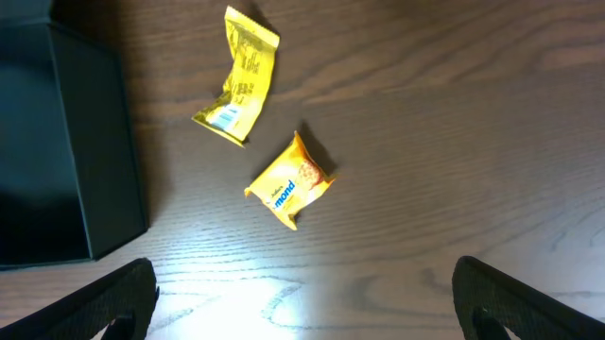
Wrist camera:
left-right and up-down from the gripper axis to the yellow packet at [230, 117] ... left: 6.1 centimeters / up: 0.1 centimeters
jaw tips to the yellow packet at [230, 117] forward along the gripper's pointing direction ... 18.8 centimeters
